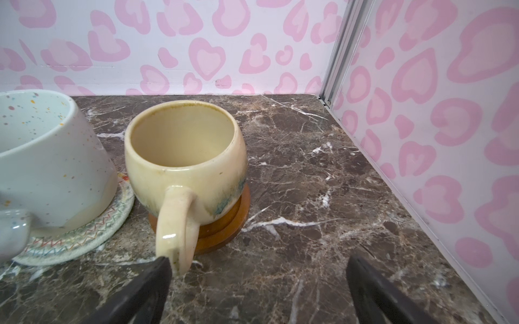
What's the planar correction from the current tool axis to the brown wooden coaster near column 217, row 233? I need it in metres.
0.038 left and 0.053 down
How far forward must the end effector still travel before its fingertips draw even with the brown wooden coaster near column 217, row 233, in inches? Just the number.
2.8
